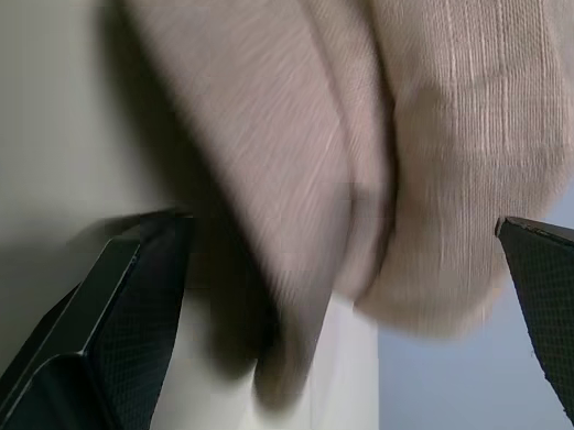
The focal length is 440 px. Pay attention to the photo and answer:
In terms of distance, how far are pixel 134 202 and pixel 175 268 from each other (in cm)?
1.9

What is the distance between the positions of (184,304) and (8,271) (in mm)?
41

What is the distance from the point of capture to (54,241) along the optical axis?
75mm

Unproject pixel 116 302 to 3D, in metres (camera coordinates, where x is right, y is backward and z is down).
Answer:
(-0.025, -0.063, 0.013)

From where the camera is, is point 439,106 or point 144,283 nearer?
point 144,283

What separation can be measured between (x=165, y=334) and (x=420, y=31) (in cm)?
8.3

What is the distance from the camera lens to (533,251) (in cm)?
8.9

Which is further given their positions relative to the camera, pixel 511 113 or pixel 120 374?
pixel 511 113

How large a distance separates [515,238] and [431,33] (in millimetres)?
49

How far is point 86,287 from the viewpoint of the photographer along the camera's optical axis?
0.211ft

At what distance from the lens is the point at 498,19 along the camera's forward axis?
9.6 centimetres

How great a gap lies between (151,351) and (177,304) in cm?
1.2

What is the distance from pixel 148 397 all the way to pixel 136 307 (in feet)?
0.056

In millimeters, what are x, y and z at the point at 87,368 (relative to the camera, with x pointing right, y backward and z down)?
(-27, -57, 21)

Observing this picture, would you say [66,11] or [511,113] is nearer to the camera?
[66,11]

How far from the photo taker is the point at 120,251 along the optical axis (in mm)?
70

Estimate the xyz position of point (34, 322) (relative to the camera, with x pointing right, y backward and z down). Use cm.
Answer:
(-4.2, -7.1, 1.8)

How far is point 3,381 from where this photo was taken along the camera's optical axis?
53 mm

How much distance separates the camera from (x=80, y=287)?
0.064 metres

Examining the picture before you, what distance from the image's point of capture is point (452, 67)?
98 mm

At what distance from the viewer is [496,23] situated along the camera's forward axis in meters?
0.096
